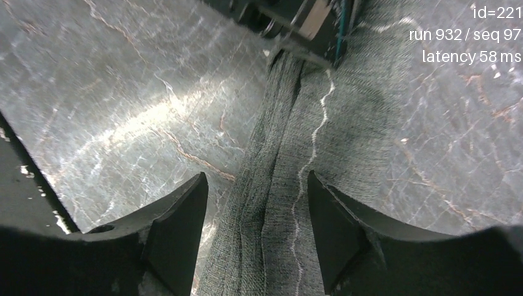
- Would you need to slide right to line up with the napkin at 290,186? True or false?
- True.
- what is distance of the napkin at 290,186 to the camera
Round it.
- 17 cm.
